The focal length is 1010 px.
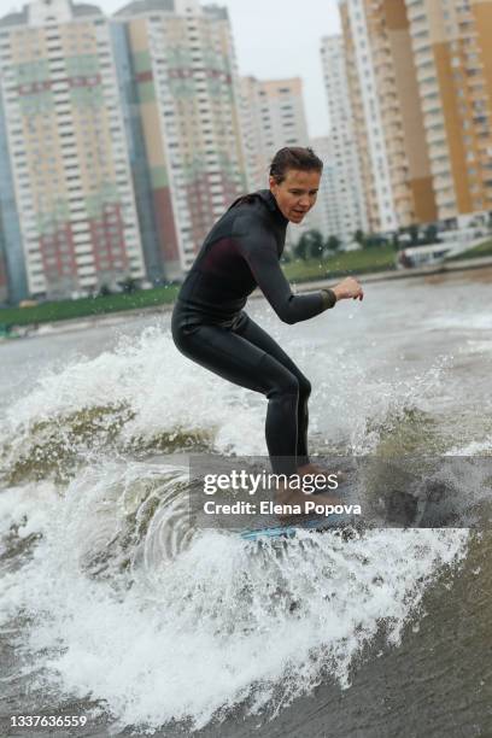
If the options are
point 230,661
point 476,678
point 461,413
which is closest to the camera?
point 476,678

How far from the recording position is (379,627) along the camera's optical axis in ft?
11.1

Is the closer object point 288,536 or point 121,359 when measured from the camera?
point 288,536

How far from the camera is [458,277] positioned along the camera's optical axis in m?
49.1

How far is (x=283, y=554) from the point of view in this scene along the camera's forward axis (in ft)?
12.3

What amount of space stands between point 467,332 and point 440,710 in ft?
37.8

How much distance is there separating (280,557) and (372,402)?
321 centimetres

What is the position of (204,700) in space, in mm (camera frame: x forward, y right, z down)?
(3275, -135, 1077)

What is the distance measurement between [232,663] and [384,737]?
798 mm

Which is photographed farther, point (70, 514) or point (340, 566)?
point (70, 514)

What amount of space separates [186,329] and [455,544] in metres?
1.40

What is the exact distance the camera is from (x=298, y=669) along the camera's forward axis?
3295 millimetres

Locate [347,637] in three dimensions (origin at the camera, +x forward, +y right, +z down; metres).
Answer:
(3.38, 0.34, 0.90)

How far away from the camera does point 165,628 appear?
3760 mm

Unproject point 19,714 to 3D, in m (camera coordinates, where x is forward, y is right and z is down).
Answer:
(3.47, -0.78, 1.19)

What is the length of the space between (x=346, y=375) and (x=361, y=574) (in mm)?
6069

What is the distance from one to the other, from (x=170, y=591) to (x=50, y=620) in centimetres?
68

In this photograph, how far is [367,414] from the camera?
6496 millimetres

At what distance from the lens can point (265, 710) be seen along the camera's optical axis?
10.3 feet

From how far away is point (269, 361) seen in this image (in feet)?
13.4

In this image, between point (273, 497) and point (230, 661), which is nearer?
point (230, 661)

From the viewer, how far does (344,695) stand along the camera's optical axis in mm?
3074

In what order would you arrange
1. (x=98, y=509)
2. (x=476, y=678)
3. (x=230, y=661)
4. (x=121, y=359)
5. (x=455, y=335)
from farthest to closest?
(x=455, y=335), (x=121, y=359), (x=98, y=509), (x=230, y=661), (x=476, y=678)
